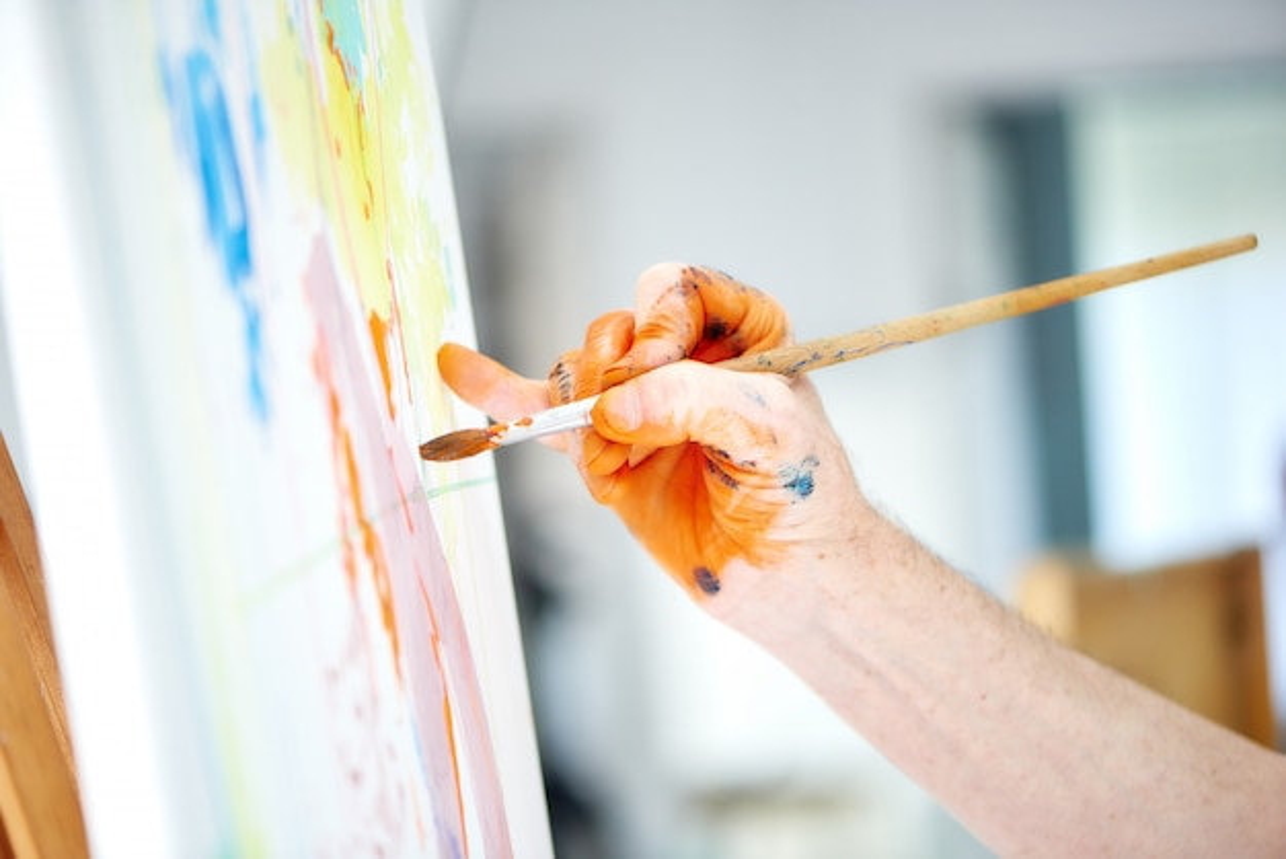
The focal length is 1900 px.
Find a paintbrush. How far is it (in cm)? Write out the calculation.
Pixel: (857, 340)
Opposite edges: (420, 451), (1258, 241)
Span in the image = √((1258 − 420)² + (451 − 241)²) = 864 px
Physical span ≈ 28.0 cm
Depth = focal length × physical span ÷ span in the image = 1900 × 28.0 ÷ 864 = 61.6 cm
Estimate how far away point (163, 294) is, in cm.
44.4
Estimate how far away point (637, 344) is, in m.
0.617
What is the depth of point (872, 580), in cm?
66.9
